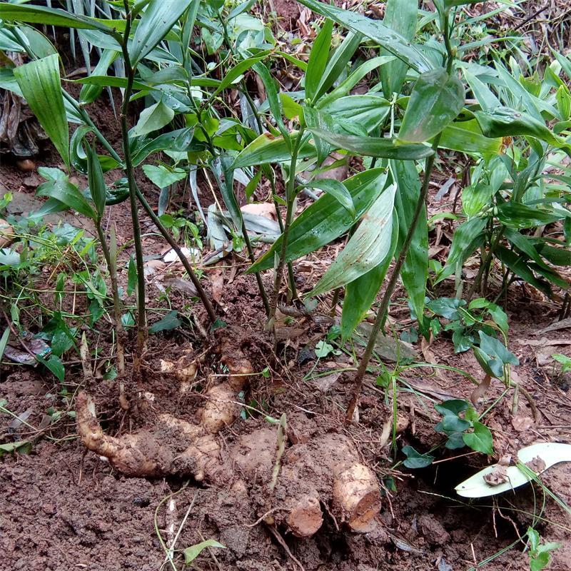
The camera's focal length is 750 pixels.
Query: Measure the green plant near (463, 320) to the knobby root segment near (245, 459), straight line. Report lengths in cm. Return JSON.
Result: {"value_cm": 34.1}
Query: What depth does the camera see the knobby root segment at? Report lengths in cm. Return JSON.
Result: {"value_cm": 79.6}
Query: Compute the depth of the thin stem near (404, 250) in camera coordinates. Report lengths in cm. Return JSON.
Result: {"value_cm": 74.0}
Query: Is the surface at (26, 310) further away from the camera than the long green leaf near (419, 238)? Return JSON.
Result: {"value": true}
Query: Check whether the distance from the camera to the green plant near (463, 320) exceeds 130cm. Return JSON.
Result: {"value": false}
Query: Tell me the distance between the camera and the surface at (145, 415). Report lengths in cm. Return JSON.
Result: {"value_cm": 82.5}
Query: Please compute the straight-line distance between the surface at (168, 439) and the long green leaf near (419, 238). Report lengths in cm. Return JSON.
Result: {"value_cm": 34.2}
Query: Estimate the camera's range to the surface at (430, 489). Report lengths in cm. Return JSON.
Result: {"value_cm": 89.1}
